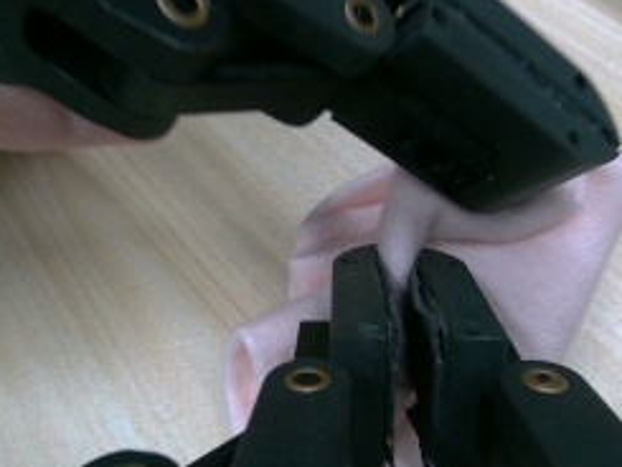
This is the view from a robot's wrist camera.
Need depth of pixel (608, 369) from the camera. [cm] Number only.
11
Say how much deeper pixel (115, 189) sits than pixel (331, 214). [cm] Number only.
4
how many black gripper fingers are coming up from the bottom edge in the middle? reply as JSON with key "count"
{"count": 2}
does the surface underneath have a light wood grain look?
Yes, it's a pale surface with wood-grain streaks.
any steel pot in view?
No, no pot here.
